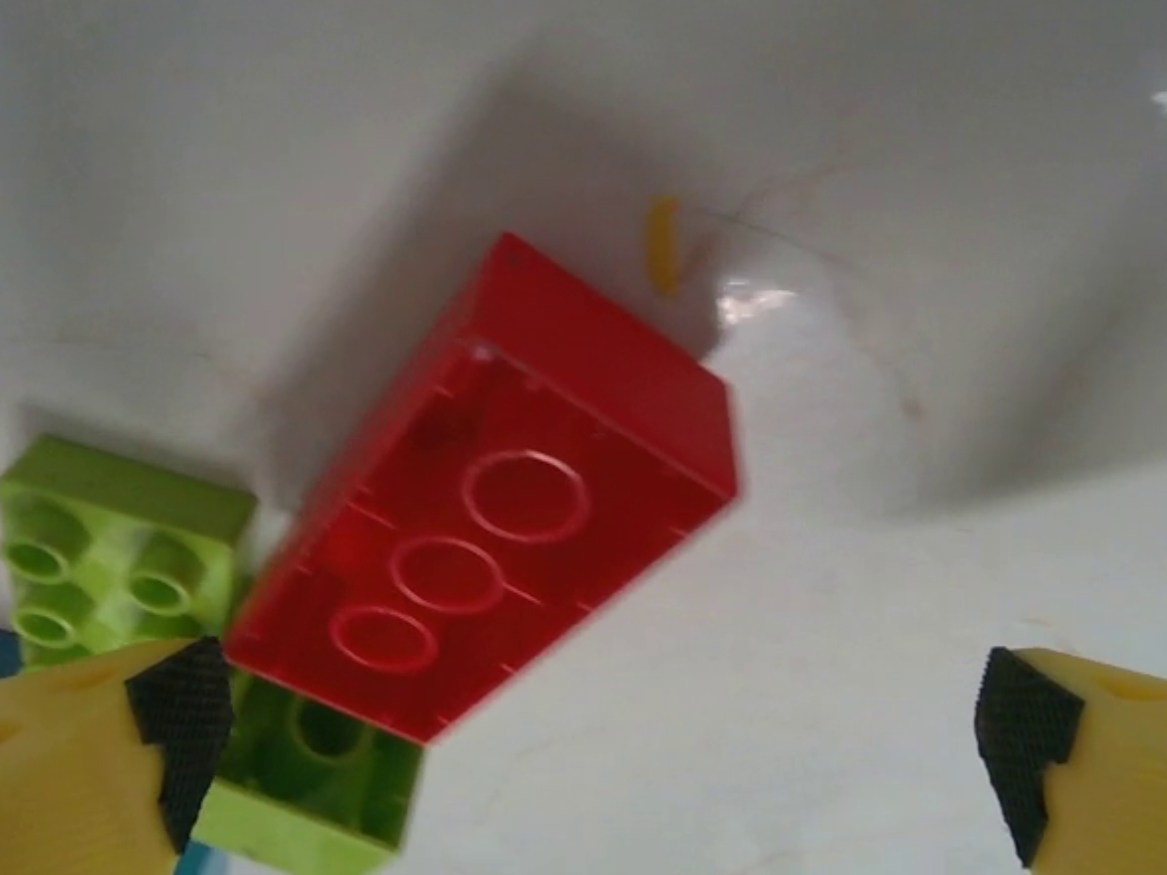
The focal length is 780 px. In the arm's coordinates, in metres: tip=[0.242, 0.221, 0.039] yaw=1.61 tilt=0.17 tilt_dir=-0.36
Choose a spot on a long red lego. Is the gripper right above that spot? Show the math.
Long red lego: pixel (547, 450)
Going straight down, the gripper lands at: (616, 537)
Error right in the picture ≈ -0.006 m
Error up in the picture ≈ 0.033 m
Picture right, in the arm's axes = (cos(yaw), sin(yaw)) = (cos(1.61), sin(1.61)) = (-0.039, 0.999)
Picture up, in the arm's axes = (-sin(yaw), cos(yaw)) = (-0.999, -0.039)
Move = error right × picture right + error up × picture up = -0.006 × (-0.039, 0.999) + 0.033 × (-0.999, -0.039) = (-0.033, -0.007) m
Target = tip + move = (0.242, 0.221) + (-0.033, -0.007) = (0.209, 0.214) m
Distance to move = √((-0.033)² + (-0.007)²) = 0.034 m
Lined up (within 0.02 m)? 0.034 ≥ 0.02, so no
